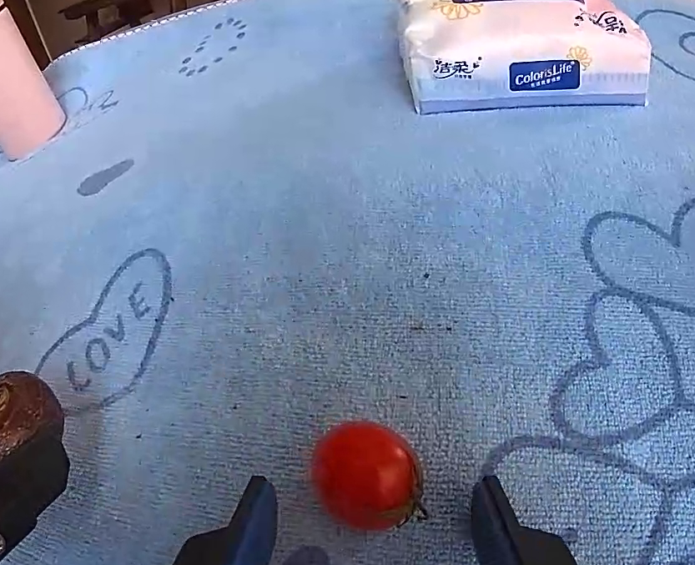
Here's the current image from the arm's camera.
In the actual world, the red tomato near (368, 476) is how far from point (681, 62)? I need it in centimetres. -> approx 32.8 centimetres
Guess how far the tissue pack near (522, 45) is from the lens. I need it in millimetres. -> That's 217 millimetres.
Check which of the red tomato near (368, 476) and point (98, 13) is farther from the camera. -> My answer is point (98, 13).
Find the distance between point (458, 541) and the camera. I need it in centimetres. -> Estimated at 11.1 centimetres.
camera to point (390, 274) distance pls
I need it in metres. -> 0.175 metres or so.
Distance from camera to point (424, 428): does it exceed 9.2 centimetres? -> Yes
